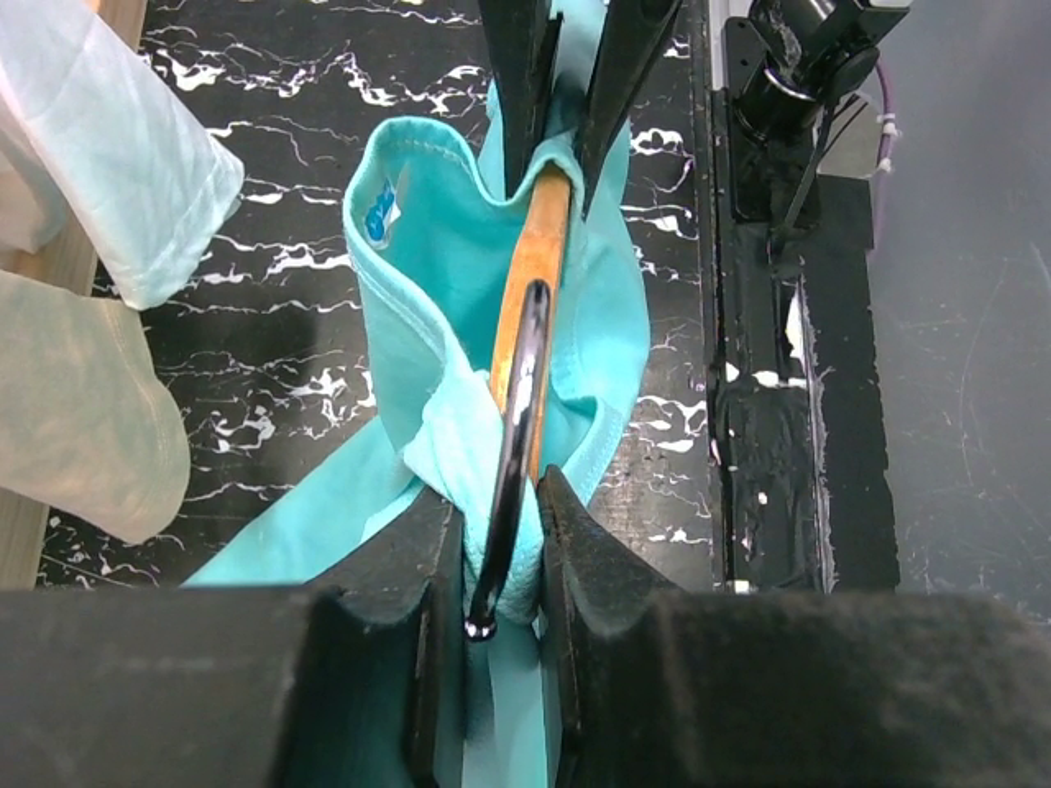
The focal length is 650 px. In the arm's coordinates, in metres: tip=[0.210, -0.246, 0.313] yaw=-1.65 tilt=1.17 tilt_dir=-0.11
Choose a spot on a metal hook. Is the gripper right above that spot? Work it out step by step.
Metal hook: pixel (531, 348)
Spot straight below the gripper: (505, 480)
Error right in the image ≈ 0.002 m
Error up in the image ≈ 0.021 m
Image right, in the arm's axes = (cos(yaw), sin(yaw)) = (cos(-1.65), sin(-1.65)) = (-0.079, -0.997)
Image up, in the arm's axes = (-sin(yaw), cos(yaw)) = (0.997, -0.079)
Move = error right × image right + error up × image up = 0.002 × (-0.079, -0.997) + 0.021 × (0.997, -0.079) = (0.021, -0.004) m
New position = tip + move = (0.210, -0.246) + (0.021, -0.004) = (0.231, -0.250) m
Length of the move = √(0.021² + (-0.004)²) = 0.021 m
Lined up (within 0.02 m)? 0.021 ≥ 0.02, so no
